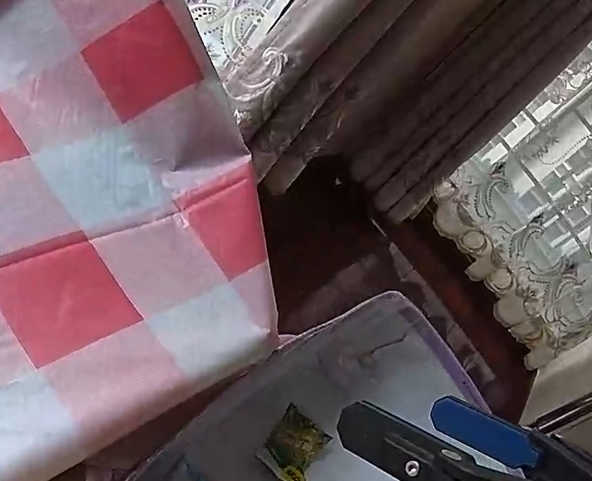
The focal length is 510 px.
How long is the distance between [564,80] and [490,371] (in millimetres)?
1075

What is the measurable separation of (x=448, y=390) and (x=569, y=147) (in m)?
1.37

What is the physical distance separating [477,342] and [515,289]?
279 millimetres

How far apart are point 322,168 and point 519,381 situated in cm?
101.7

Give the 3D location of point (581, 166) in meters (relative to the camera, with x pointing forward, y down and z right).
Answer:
(1.458, -0.299, 0.908)

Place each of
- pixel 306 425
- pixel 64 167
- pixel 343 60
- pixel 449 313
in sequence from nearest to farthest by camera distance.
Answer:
pixel 64 167 → pixel 306 425 → pixel 343 60 → pixel 449 313

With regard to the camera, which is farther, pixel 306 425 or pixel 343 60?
pixel 343 60

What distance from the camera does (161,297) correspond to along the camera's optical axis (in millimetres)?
228

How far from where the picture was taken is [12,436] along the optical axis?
0.478ft

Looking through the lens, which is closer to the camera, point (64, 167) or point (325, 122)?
point (64, 167)

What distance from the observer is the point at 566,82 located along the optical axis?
4.800ft

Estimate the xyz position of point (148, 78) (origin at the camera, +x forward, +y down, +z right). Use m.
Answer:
(0.271, -0.095, -0.077)

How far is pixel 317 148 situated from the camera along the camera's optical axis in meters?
1.26

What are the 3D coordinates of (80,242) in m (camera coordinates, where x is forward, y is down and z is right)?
(0.221, -0.002, -0.097)

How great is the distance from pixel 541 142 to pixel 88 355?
164.0 centimetres

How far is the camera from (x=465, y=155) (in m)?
1.54

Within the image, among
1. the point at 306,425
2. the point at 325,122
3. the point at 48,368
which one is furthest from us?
the point at 325,122

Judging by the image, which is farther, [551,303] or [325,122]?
[551,303]

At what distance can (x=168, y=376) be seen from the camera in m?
0.20

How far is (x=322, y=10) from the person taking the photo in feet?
3.21

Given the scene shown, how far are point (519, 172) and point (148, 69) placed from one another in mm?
1530

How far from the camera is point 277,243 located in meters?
1.46

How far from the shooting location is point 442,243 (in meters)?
1.80
